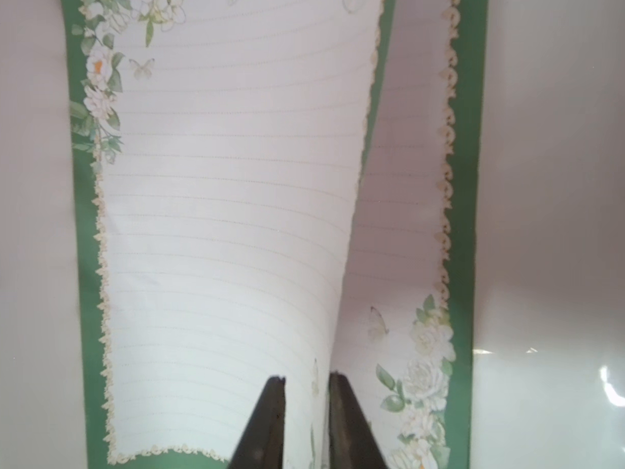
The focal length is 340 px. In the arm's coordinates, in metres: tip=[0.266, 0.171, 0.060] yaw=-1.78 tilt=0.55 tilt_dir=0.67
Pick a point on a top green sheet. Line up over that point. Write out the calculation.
Top green sheet: at (229, 211)
Going straight down, the gripper lands at: (363, 318)
Gap right in the picture ≈ -0.062 m
Gap up in the picture ≈ 0.037 m
Picture right, in the arm's axes = (cos(yaw), sin(yaw)) = (cos(-1.78), sin(-1.78)) = (-0.208, -0.978)
Picture up, in the arm's axes = (-sin(yaw), cos(yaw)) = (0.978, -0.208)
Move = gap right × picture right + gap up × picture up = -0.062 × (-0.208, -0.978) + 0.037 × (0.978, -0.208) = (0.049, 0.053) m
New position = tip + move = (0.266, 0.171) + (0.049, 0.053) = (0.315, 0.224) m
Distance to move = √(0.049² + 0.053²) = 0.072 m
Lined up before moving (within 0.02 m)? 0.072 ≥ 0.02, so no
